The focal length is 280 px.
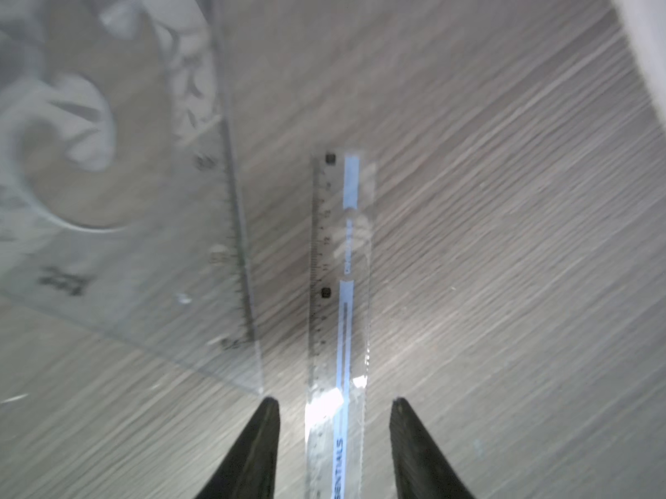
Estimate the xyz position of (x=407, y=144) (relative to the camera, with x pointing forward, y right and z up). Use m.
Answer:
(0.110, 0.029, 0.038)

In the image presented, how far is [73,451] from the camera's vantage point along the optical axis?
0.382 ft

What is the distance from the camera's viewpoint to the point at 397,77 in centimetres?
10.7

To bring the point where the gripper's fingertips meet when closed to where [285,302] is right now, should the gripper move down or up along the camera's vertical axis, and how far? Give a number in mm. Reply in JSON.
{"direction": "up", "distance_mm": 31}

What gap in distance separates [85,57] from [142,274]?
7.2cm

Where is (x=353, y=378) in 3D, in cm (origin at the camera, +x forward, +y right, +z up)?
(11.9, 0.9, -5.1)

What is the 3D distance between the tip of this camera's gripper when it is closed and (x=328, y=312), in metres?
0.034

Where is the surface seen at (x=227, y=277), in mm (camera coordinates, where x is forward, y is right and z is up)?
(111, -41, -10)

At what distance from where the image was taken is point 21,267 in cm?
10.7

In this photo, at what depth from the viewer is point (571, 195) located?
116 millimetres

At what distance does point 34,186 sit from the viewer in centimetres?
10.4

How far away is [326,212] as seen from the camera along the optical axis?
0.362 ft

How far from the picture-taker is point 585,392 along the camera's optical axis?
12.7cm

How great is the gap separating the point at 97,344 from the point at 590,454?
226 millimetres

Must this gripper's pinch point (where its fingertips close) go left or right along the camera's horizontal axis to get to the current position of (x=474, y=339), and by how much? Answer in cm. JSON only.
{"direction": "right", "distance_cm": 5.8}

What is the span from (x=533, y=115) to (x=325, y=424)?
14.9cm

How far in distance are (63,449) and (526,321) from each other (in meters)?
0.200

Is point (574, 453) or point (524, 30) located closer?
point (524, 30)

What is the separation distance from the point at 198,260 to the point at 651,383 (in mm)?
214

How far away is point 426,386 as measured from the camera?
0.399ft

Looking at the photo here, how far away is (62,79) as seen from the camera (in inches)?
3.95

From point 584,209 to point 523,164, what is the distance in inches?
1.37

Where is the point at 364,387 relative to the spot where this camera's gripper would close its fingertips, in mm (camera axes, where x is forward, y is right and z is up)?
(25, 9, -4)

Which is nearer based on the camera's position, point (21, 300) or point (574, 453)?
point (21, 300)
